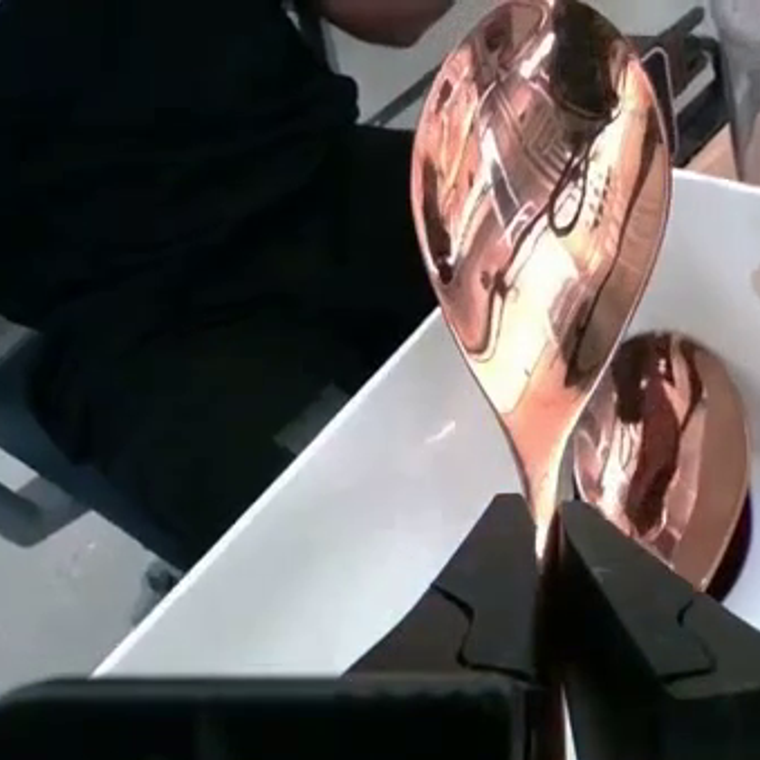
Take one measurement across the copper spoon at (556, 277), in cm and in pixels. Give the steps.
True span ≈ 3.2 cm
Endpoints: (431, 277), (646, 277)
Span in the image = 646 - 431 = 215 px
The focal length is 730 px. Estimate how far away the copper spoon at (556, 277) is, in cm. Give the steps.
Distance = focal length * true span / span in the image = 730 * 3.2 / 215 = 10.9 cm
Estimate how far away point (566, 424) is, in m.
0.11
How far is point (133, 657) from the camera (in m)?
0.11
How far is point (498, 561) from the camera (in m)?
0.08
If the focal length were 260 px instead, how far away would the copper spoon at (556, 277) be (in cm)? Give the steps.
Distance = focal length * true span / span in the image = 260 * 3.2 / 215 = 3.9 cm
